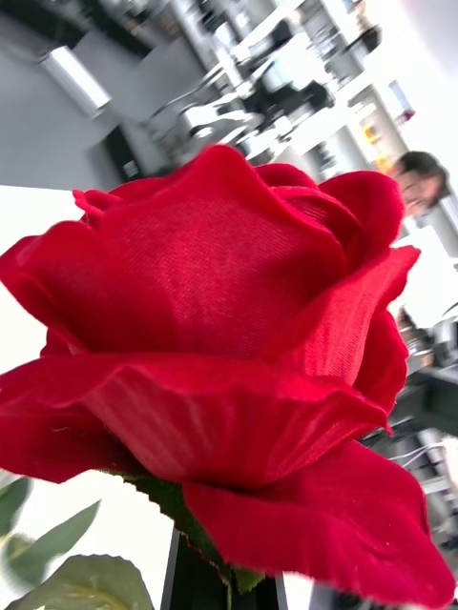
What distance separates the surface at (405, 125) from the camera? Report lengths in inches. 176.7
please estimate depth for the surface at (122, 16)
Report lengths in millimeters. 3184
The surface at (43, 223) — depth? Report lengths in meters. 0.488
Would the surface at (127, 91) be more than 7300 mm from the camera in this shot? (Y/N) N
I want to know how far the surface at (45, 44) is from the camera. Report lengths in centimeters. 221.7
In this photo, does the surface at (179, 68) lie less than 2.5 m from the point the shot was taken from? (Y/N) N
